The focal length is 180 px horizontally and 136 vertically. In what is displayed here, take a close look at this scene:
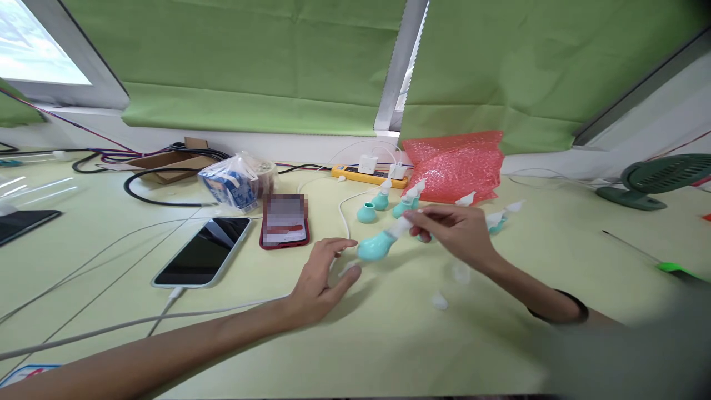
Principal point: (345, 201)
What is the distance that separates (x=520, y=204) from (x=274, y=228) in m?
0.438

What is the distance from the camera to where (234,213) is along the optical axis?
13.72 inches

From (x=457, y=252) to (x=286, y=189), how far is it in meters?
0.393

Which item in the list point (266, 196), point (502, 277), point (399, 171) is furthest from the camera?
point (399, 171)

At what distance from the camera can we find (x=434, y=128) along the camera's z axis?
0.502 m

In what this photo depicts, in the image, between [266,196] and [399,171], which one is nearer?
[266,196]

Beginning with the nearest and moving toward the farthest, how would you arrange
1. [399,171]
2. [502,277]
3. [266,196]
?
[502,277] → [266,196] → [399,171]

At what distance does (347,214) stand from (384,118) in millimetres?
428

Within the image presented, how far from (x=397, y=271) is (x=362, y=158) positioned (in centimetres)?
35.1

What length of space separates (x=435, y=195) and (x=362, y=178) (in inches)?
7.72

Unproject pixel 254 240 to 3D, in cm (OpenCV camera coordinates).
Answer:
(-15.4, 8.8, 29.9)

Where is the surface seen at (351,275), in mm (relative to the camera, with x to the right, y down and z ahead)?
(6, 106, 189)

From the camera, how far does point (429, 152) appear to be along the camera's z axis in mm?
464

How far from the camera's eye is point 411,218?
0.619ft

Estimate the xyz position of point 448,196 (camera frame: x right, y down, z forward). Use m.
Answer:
(0.247, -0.014, 0.424)

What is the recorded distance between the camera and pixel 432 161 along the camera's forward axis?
43.8cm

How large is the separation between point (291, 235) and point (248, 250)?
0.233 ft

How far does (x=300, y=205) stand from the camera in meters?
0.379

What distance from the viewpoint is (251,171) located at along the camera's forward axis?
0.314 m

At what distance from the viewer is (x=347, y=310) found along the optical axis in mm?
218

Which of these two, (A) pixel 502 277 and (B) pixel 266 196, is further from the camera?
(B) pixel 266 196

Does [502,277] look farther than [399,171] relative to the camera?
No

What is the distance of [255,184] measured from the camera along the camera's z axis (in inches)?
13.39
